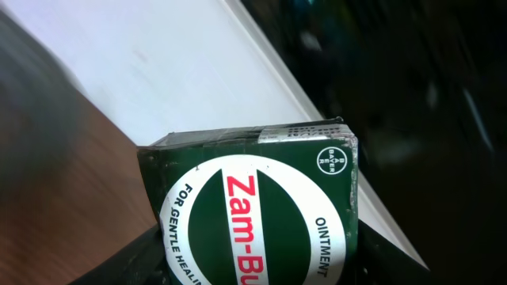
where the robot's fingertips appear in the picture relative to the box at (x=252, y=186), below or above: below
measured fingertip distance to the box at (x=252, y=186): 29 millimeters
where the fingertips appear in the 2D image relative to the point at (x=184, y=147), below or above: below
